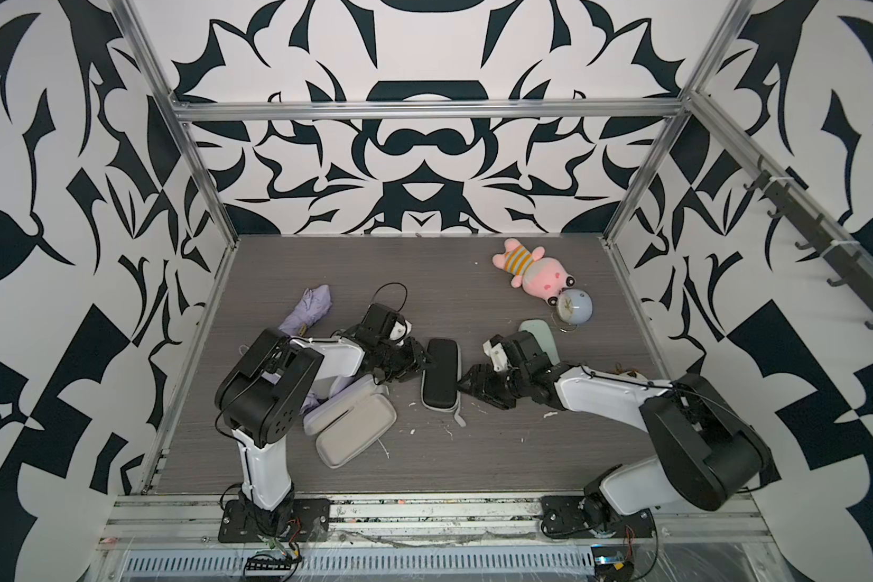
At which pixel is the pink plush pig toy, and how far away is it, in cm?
(545, 278), 104.8 cm
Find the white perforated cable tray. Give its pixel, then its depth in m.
(449, 561), 0.714 m
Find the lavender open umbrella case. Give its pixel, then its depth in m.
(364, 423), 0.858 m
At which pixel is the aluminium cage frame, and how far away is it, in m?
(689, 103), 0.906 m
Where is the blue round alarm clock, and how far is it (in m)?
(575, 306), 0.974 m
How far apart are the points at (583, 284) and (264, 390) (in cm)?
92.9
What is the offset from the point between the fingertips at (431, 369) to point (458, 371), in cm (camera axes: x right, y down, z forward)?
6.1, 0.4, -0.8
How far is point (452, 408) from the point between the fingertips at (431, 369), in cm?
10.3
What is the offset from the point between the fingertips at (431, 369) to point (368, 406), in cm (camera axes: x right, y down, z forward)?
-14.1, 7.2, -4.5
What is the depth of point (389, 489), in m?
0.790
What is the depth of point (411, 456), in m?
0.834
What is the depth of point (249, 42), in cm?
84.9
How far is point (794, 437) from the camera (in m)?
0.689
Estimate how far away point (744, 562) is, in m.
0.721
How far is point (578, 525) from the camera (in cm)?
74.1
